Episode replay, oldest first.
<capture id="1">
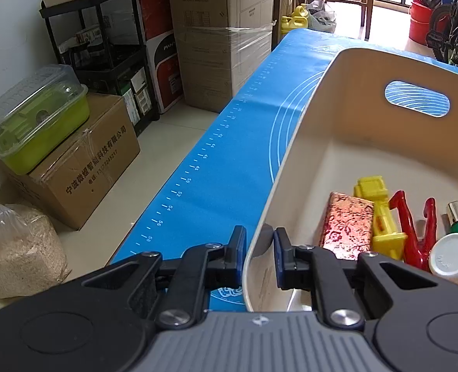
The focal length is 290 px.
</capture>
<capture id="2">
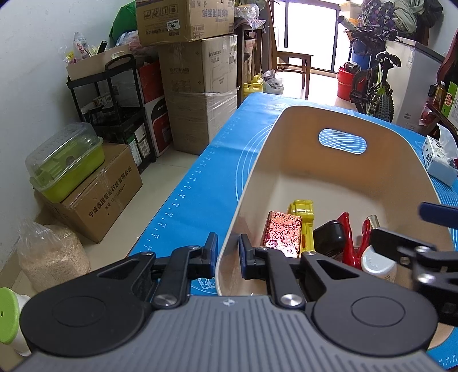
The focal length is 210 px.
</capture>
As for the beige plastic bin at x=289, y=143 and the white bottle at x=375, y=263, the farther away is the beige plastic bin.
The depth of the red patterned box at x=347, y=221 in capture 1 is 19.5 cm.
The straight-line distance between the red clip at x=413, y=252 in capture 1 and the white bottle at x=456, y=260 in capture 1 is 3.9 cm.
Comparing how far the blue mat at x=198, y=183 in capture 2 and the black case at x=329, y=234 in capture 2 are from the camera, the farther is the blue mat.
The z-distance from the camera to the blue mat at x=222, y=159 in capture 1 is 32.3 cm.
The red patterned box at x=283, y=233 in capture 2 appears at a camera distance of 20.0 cm.
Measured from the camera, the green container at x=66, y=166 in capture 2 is 61.5 cm away.
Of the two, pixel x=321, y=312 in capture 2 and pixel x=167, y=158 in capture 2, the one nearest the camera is pixel x=321, y=312 in capture 2.
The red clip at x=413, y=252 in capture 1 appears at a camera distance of 18.8 cm.
